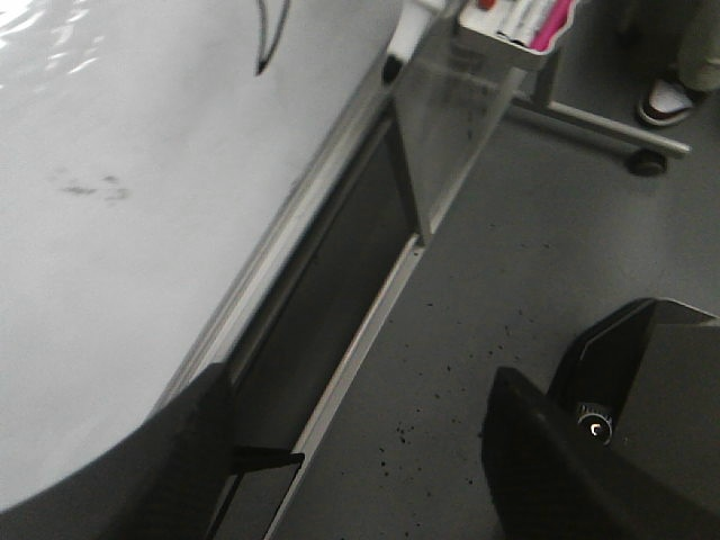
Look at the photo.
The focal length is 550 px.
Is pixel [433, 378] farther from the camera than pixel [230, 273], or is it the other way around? pixel [433, 378]
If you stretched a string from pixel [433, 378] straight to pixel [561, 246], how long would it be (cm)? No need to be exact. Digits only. 36
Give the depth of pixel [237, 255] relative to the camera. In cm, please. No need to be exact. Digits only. 28
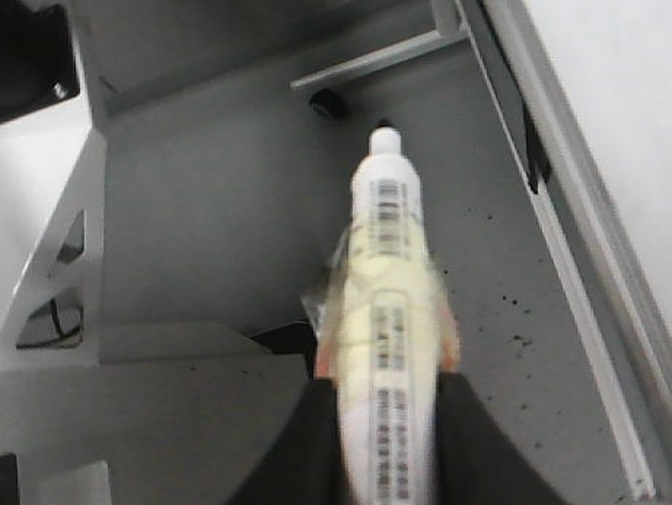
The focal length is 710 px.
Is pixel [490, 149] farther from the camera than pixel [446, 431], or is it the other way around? pixel [490, 149]
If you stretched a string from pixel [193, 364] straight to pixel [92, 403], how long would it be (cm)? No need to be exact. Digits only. 14
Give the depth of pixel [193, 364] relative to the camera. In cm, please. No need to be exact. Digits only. 77
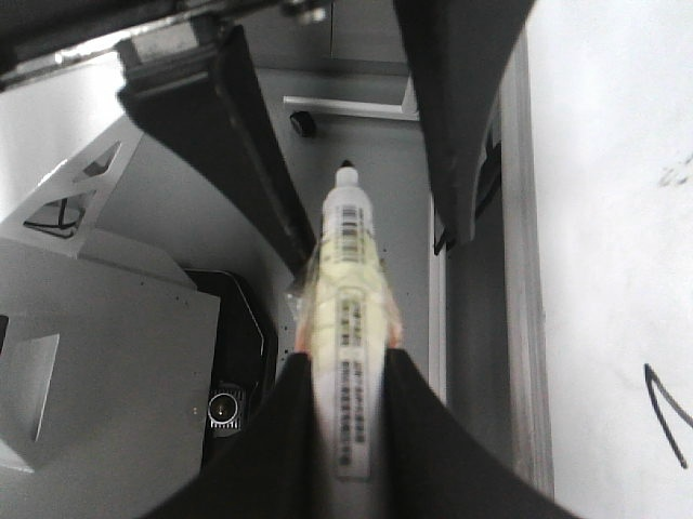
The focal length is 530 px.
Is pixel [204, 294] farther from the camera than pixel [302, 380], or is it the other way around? pixel [204, 294]
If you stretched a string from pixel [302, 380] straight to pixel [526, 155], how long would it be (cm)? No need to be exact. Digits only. 26
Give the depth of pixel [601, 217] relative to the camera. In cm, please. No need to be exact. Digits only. 27
